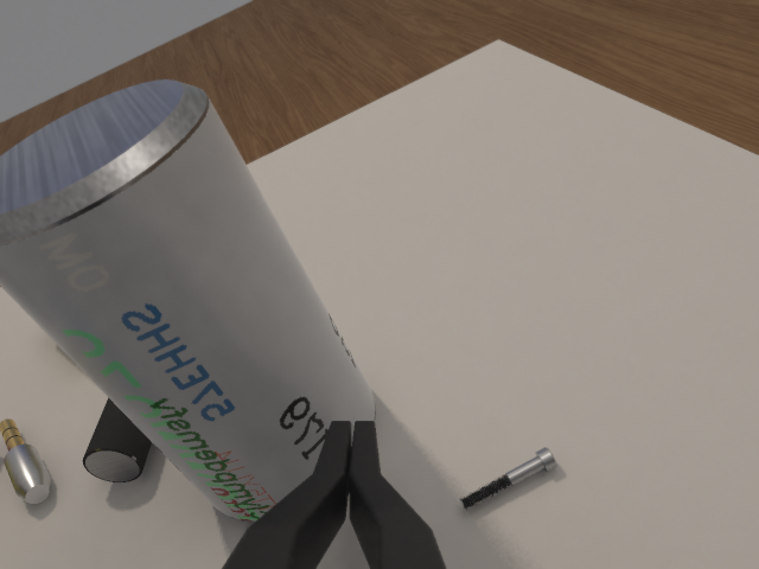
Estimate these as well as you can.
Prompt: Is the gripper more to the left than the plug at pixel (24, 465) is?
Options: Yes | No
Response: No

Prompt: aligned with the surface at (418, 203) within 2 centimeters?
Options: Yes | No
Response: No

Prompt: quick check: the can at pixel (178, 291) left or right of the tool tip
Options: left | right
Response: left

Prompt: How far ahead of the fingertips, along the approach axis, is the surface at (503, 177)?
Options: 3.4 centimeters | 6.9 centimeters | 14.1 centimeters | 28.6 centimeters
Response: 14.1 centimeters

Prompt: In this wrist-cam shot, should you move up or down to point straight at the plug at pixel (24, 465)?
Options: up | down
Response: down

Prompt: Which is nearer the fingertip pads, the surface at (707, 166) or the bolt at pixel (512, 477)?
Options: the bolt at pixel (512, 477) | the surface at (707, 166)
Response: the bolt at pixel (512, 477)

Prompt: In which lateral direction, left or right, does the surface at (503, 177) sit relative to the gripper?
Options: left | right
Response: right

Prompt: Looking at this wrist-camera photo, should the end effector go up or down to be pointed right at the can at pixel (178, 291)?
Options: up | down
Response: up

